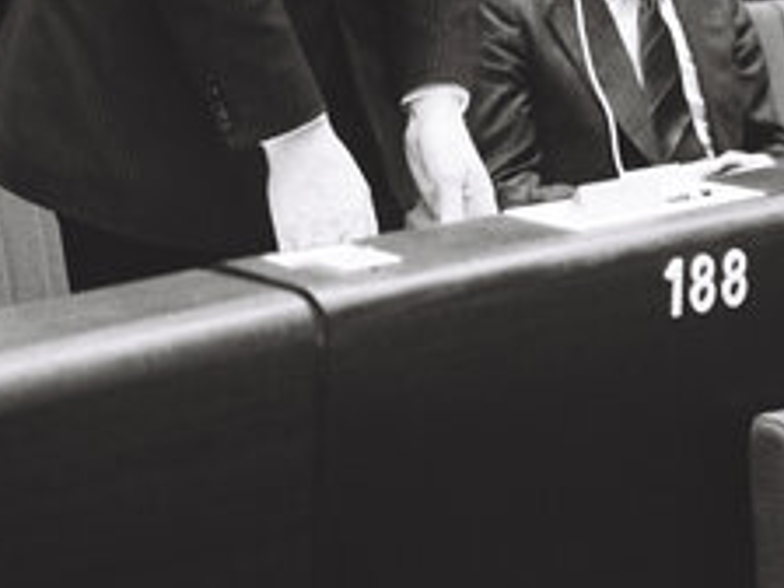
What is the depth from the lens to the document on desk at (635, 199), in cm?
225.2
